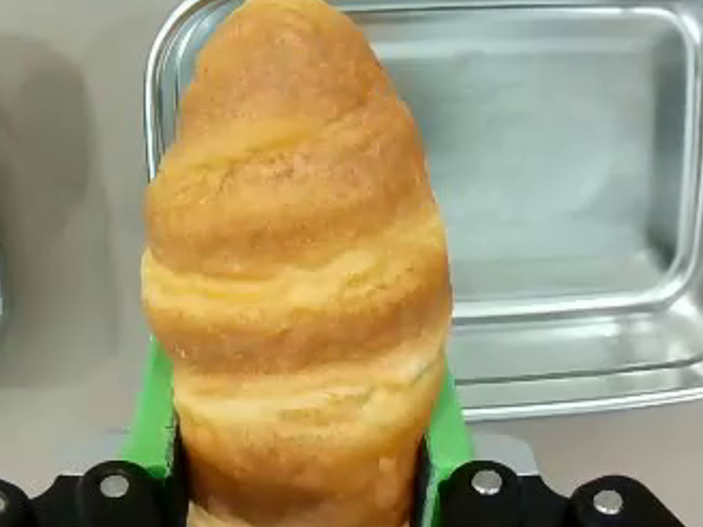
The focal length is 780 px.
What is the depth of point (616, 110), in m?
0.24
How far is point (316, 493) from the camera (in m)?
0.11
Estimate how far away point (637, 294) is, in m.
0.25
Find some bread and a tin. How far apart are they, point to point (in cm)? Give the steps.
Bread: pixel (294, 260), depth ≈ 10.9 cm
Tin: pixel (616, 196), depth ≈ 25.0 cm
Offset in the image plane ≈ 11.0 cm
Depth offset = 25.0 − 10.9 = 14.1 cm
Total distance = √(offset in the image plane² + depth offset²) = √(11.0² + 14.1²) = 17.9 cm
